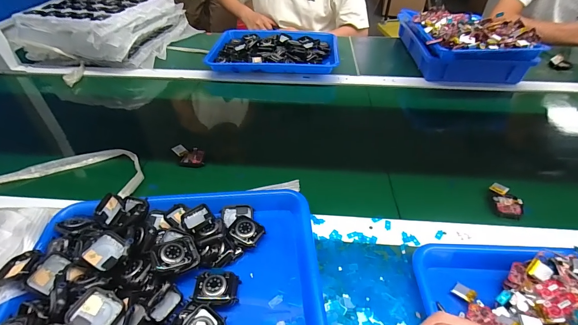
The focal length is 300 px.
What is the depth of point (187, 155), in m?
0.499
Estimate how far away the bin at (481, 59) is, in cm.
77.4
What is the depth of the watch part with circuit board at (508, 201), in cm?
43.8
